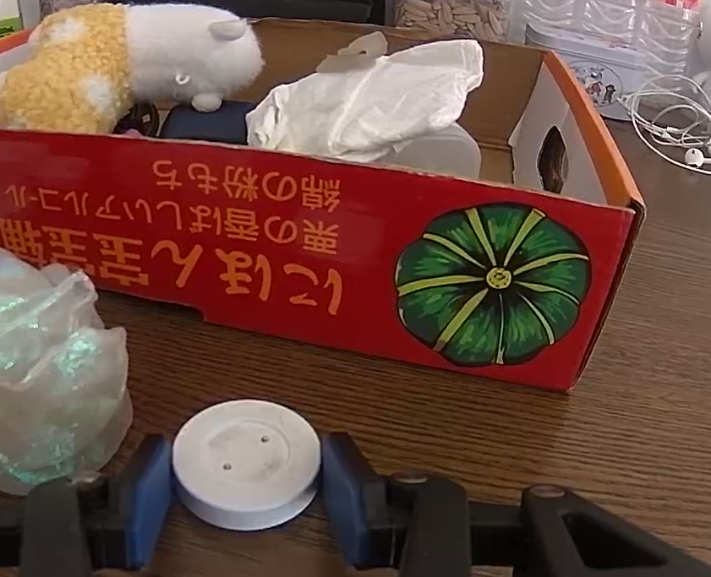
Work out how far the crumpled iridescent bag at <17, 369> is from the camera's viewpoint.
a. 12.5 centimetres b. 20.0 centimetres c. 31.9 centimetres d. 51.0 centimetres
a

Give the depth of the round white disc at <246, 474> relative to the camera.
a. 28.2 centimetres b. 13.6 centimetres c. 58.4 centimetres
b

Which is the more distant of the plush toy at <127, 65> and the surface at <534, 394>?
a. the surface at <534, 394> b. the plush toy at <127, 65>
b

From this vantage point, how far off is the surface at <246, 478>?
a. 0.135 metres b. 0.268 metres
a

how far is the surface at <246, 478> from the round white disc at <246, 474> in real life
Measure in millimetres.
1 millimetre

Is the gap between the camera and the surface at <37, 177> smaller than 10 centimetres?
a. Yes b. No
b

